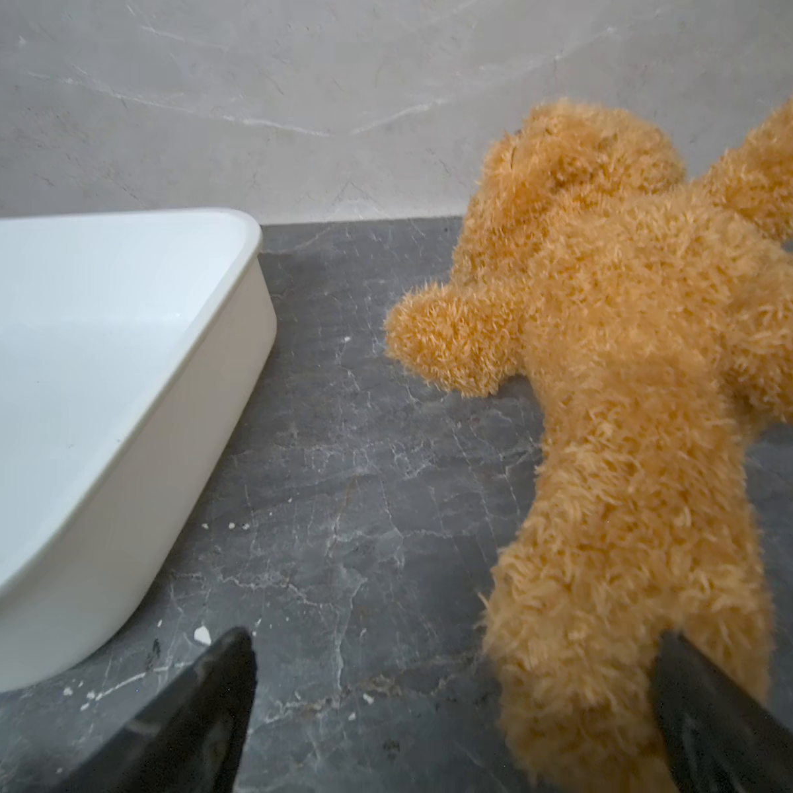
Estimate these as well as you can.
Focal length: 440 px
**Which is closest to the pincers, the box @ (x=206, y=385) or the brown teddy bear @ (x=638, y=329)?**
The brown teddy bear.

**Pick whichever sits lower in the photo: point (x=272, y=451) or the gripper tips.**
The gripper tips.

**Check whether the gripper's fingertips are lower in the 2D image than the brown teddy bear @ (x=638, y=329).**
Yes.

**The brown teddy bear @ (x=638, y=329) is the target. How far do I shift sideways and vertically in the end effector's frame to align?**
Right by 63 mm, up by 37 mm.

